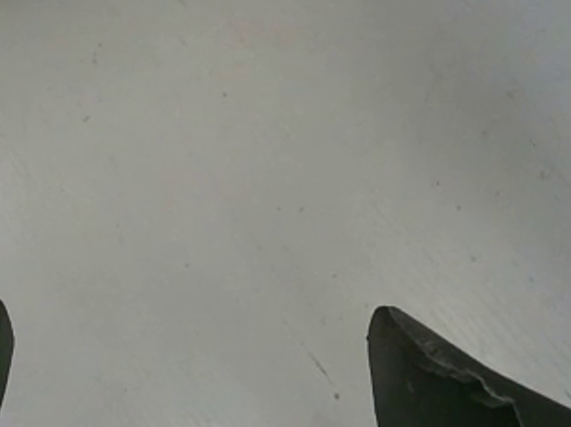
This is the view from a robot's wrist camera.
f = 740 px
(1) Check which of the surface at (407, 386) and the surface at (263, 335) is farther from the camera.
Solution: The surface at (263, 335) is further away.
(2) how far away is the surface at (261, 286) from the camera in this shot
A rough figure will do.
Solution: About 33 cm.
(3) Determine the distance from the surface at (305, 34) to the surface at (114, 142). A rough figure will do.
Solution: ~11 cm
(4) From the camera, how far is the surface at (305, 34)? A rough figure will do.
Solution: I'd say 37 cm.
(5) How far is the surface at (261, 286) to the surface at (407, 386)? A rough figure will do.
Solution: 21 cm or so.
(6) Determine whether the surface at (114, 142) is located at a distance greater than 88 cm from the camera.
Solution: Nope
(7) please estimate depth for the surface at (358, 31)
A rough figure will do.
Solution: The depth is 36 cm.
